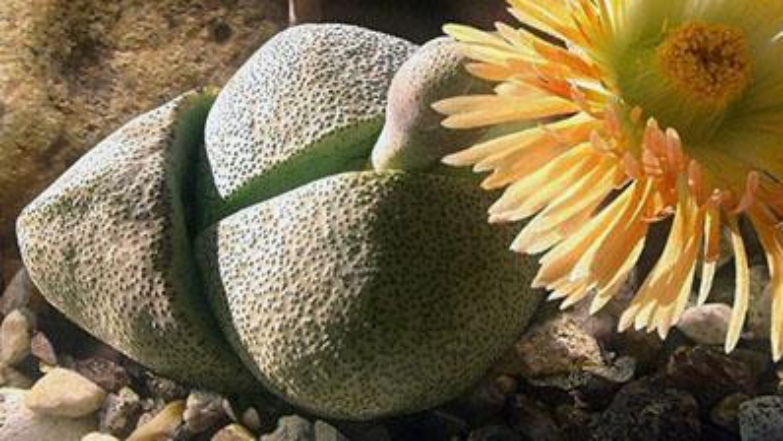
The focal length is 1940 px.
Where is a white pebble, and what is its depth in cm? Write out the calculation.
Pixel: (65, 394)
Opposite edges: (28, 394), (105, 396)
Apparent size = sqrt((105 - 28)^2 + (396 - 394)^2) = 77 px
Real size: about 1.1 cm
Distance from the camera = focal length * real size / apparent size = 1940 * 1.1 / 77 = 27.7 cm
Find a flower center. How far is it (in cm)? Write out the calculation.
Pixel: (705, 62)
Opposite edges: (660, 44), (750, 79)
Apparent size = sqrt((750 - 660)^2 + (79 - 44)^2) = 97 px
Real size: about 1.2 cm
Distance from the camera = focal length * real size / apparent size = 1940 * 1.2 / 97 = 24.0 cm
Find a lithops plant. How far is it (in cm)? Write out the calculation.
Pixel: (286, 235)
Opposite edges: (26, 211), (534, 270)
Apparent size = sqrt((534 - 26)^2 + (270 - 211)^2) = 511 px
Real size: about 6.8 cm
Distance from the camera = focal length * real size / apparent size = 1940 * 6.8 / 511 = 25.8 cm
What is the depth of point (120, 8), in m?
0.33
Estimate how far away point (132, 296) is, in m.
0.26
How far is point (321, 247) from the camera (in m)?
0.25
